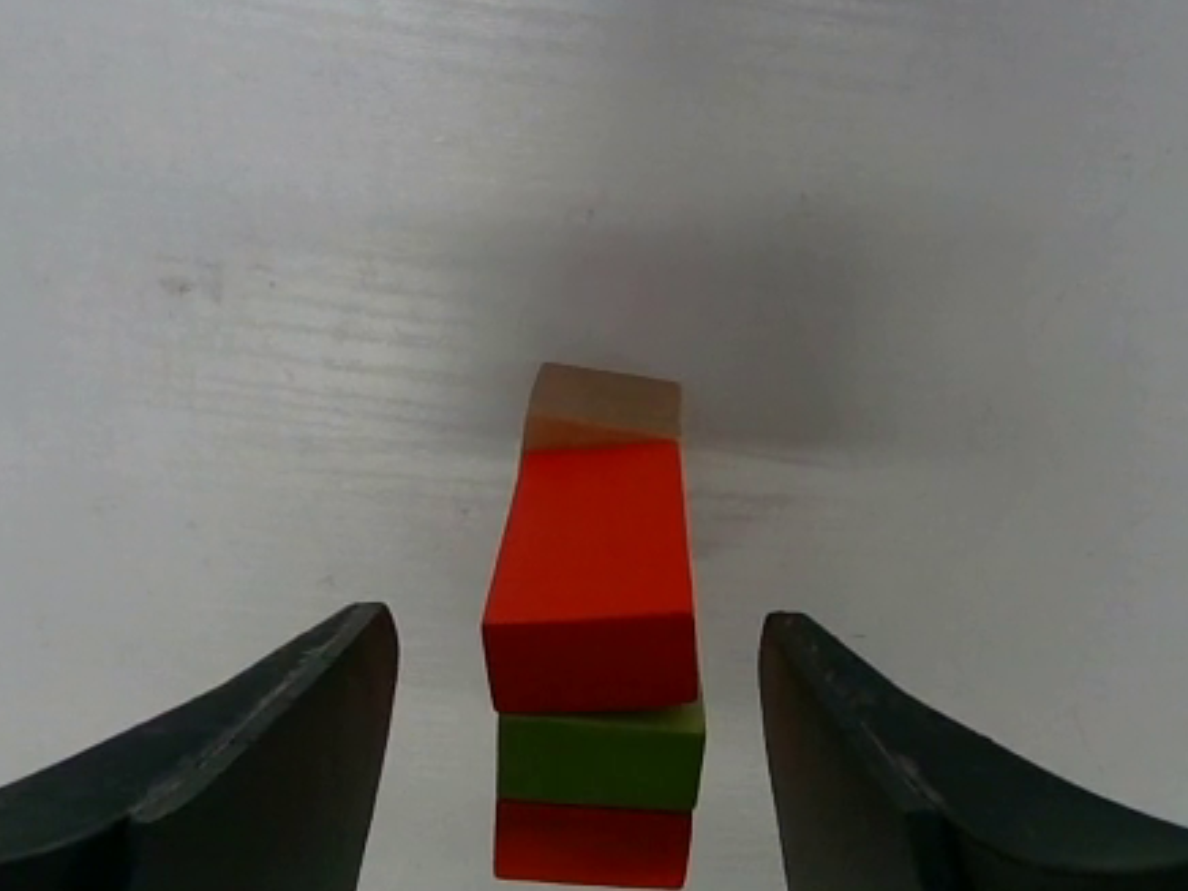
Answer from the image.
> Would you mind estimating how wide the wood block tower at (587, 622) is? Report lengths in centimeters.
2.4
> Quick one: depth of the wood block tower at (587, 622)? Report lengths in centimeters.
12.1
